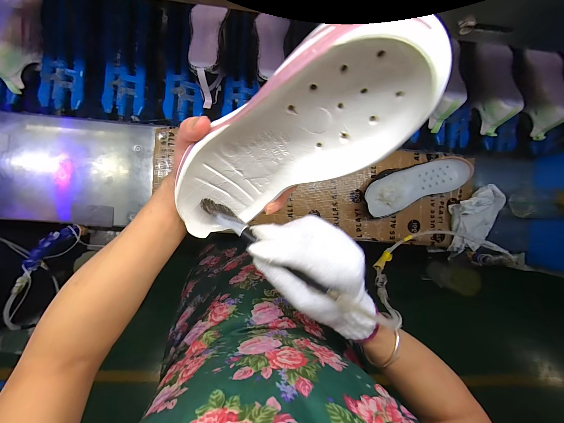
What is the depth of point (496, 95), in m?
0.539
